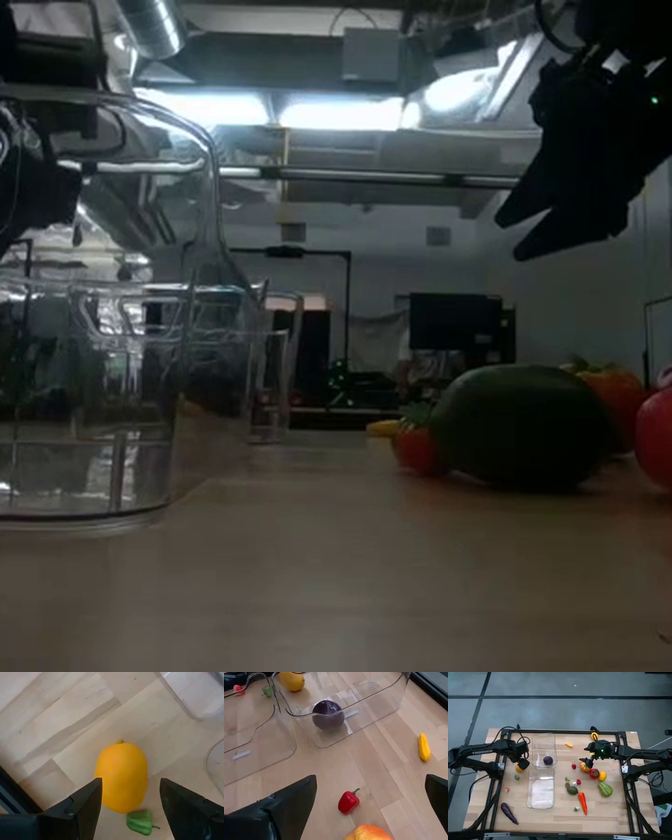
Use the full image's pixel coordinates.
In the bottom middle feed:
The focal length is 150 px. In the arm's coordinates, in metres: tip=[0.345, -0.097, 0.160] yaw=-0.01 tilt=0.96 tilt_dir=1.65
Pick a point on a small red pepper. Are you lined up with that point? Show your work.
Small red pepper: at (348, 801)
Where the gripper would land if it went straight down: (375, 824)
Gap right in the picture ≈ -0.040 m
Gap up in the picture ≈ 0.030 m
Picture right, in the arm's axes = (cos(yaw), sin(yaw)) = (cos(-0.01), sin(-0.01)) = (1.000, -0.010)
Picture up, in the arm's axes = (-sin(yaw), cos(yaw)) = (0.010, 1.000)
Move = gap right × picture right + gap up × picture up = -0.040 × (1.000, -0.010) + 0.030 × (0.010, 1.000) = (-0.040, 0.030) m
Goal = tip + move = (0.345, -0.097) + (-0.040, 0.030) = (0.305, -0.067) m
Length of the move = √((-0.040)² + 0.030²) = 0.050 m
Lined up (within 0.02 m)? 0.050 ≥ 0.02, so no
